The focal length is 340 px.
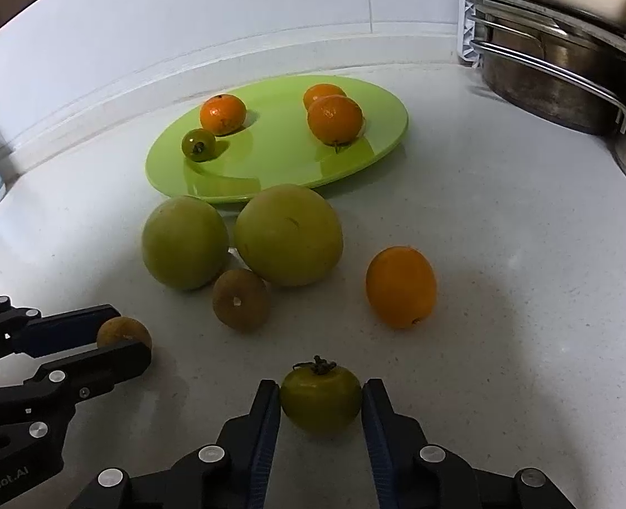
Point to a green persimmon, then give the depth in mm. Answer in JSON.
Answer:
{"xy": [321, 403], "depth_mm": 106}

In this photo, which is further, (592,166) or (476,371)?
(592,166)

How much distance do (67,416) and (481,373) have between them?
16.6 cm

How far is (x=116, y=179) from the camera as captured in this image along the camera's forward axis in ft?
0.963

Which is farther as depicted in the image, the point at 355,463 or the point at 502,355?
the point at 502,355

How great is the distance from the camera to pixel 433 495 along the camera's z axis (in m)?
0.060

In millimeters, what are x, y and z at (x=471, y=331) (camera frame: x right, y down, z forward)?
(74, 35, 145)

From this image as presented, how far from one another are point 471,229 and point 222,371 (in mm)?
158

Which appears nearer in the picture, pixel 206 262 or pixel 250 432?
pixel 250 432

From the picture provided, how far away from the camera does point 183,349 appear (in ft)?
0.517

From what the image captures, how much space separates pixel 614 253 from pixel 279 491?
24.0cm

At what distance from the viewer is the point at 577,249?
16.9 centimetres

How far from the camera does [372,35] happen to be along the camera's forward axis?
0.387 metres

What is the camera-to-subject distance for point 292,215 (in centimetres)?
14.7

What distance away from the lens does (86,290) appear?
0.197 metres

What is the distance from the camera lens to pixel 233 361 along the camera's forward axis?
15.0 centimetres

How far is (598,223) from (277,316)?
228mm

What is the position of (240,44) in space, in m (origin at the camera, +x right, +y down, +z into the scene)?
(-0.095, -0.278, 0.383)
